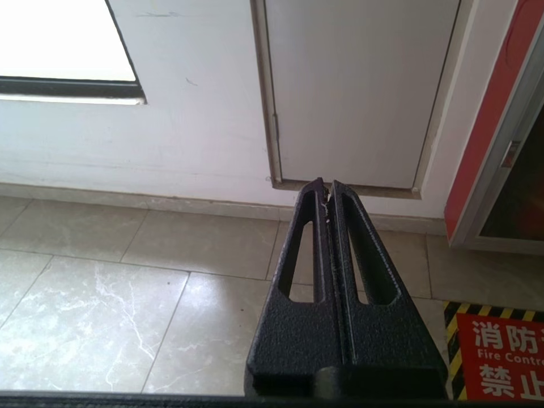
Camera distance of the point at (468, 84)? Reply in plain English.

The depth is 0.99 metres.

Give the depth of the point at (531, 34) relative to the camera. Reply in plain English.

The point at (531, 34) sits about 0.75 metres away.

How do the point at (493, 31) and the point at (233, 166) compare, which is closer to the camera? Reply in plain English.

Should be the point at (493, 31).

Distance of the point at (233, 166) relative to the point at (376, 203)? Reply in plain English.

About 0.55 metres, straight-line.

Please tell me the depth of the point at (300, 135) as seen from the camera. Reply in plain English.

The camera is 1.26 metres from the point at (300, 135).

Quick one: depth of the point at (120, 153)? Reply in plain English.

Roughly 1.44 metres from the viewpoint.

